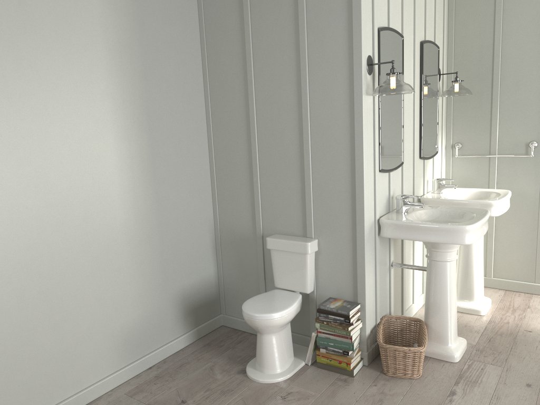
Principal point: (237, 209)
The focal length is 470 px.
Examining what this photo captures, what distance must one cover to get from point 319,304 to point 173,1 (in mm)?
2181

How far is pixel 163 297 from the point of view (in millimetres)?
3118

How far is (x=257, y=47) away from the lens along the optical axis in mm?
2972

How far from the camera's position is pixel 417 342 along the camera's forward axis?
3.02 m

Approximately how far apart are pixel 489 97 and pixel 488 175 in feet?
2.08

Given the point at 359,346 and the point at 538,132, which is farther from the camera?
the point at 538,132

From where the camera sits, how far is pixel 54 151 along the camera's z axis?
243 centimetres

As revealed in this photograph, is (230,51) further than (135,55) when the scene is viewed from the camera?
Yes

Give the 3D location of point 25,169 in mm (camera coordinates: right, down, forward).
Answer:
(-1054, -203, 2319)

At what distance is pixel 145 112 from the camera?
9.51 ft

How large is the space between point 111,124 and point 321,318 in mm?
1695

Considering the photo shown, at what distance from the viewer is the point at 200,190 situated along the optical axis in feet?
10.9

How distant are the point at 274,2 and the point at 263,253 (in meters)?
1.62

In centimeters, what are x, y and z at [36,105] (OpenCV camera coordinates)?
(-101, -52, 234)

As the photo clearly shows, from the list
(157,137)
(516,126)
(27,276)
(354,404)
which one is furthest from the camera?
(516,126)

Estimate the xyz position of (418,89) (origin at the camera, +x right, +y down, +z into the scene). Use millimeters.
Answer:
(1314, -871, 3371)

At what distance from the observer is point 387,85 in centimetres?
254

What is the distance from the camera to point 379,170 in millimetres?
2838

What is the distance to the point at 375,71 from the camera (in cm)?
271

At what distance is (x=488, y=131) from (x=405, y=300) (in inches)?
63.3

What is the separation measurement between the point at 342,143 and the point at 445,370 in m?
1.49

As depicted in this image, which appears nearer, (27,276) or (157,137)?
(27,276)

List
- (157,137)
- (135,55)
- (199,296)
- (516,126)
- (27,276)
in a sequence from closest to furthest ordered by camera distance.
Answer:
(27,276), (135,55), (157,137), (199,296), (516,126)
